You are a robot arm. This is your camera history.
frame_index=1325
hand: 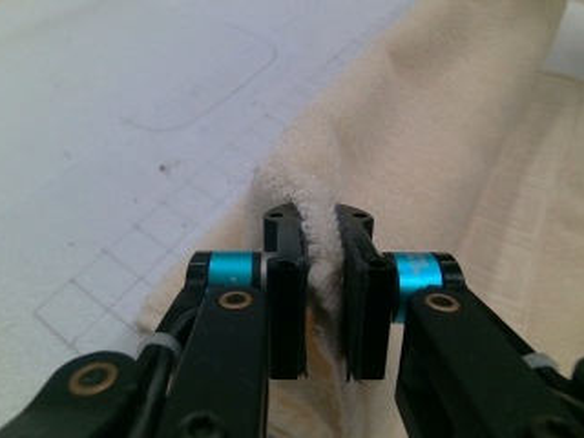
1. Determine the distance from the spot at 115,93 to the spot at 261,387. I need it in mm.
Somewhere around 262 mm.
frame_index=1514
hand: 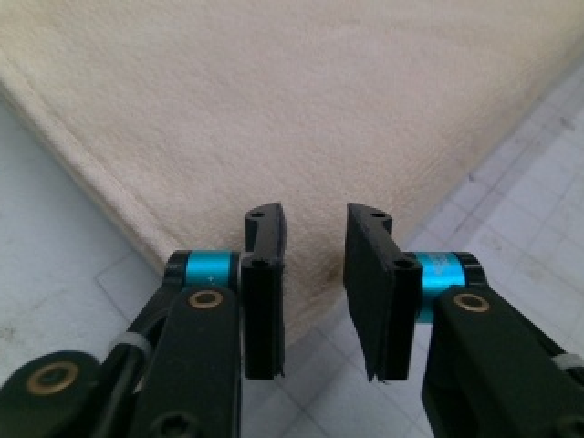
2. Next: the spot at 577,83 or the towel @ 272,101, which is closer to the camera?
It looks like the towel @ 272,101 is nearer.
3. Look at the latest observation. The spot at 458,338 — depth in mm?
Around 63 mm.
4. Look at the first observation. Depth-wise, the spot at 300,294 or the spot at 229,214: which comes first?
The spot at 300,294 sits closer.
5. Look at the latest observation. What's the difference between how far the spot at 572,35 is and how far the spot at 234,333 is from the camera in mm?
Approximately 138 mm.
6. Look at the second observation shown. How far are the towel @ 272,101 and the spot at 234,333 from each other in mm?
The distance is about 103 mm.
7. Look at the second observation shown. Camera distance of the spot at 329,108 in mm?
Roughly 147 mm from the viewpoint.
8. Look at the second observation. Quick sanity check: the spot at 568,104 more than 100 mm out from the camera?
yes
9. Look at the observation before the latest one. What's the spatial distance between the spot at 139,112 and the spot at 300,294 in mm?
Approximately 217 mm.
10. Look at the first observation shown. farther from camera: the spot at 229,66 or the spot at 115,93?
The spot at 229,66.
